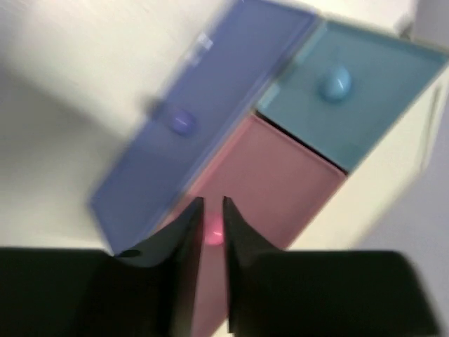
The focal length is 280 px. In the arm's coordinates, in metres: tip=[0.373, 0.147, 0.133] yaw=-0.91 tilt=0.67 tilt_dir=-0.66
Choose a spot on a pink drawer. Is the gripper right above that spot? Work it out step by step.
Pink drawer: at (278, 182)
Where the gripper would land: (126, 113)
Error right in the image ≈ 0.042 m
Error up in the image ≈ -0.003 m
Image right, in the arm's axes = (cos(yaw), sin(yaw)) = (cos(-0.91), sin(-0.91)) = (0.614, -0.790)
Image up, in the arm's axes = (-sin(yaw), cos(yaw)) = (0.790, 0.614)
Move = error right × image right + error up × image up = 0.042 × (0.614, -0.790) + (-0.003) × (0.790, 0.614) = (0.023, -0.035) m
Goal = tip + move = (0.373, 0.147) + (0.023, -0.035) = (0.396, 0.112) m
Length of the move = √(0.023² + (-0.035)²) = 0.042 m
Lined up (within 0.02 m)? 0.042 ≥ 0.02, so no
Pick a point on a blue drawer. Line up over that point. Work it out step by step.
Blue drawer: at (259, 34)
Where the gripper would land: (126, 113)
Error right in the image ≈ 0.094 m
Error up in the image ≈ 0.055 m
Image right, in the arm's axes = (cos(yaw), sin(yaw)) = (cos(-0.91), sin(-0.91)) = (0.614, -0.790)
Image up, in the arm's axes = (-sin(yaw), cos(yaw)) = (0.790, 0.614)
Move = error right × image right + error up × image up = 0.094 × (0.614, -0.790) + 0.055 × (0.790, 0.614) = (0.101, -0.040) m
Goal = tip + move = (0.373, 0.147) + (0.101, -0.040) = (0.474, 0.107) m
Length of the move = √(0.101² + (-0.040)²) = 0.109 m
Lined up to begin with (within 0.02 m)? 0.109 ≥ 0.02, so no
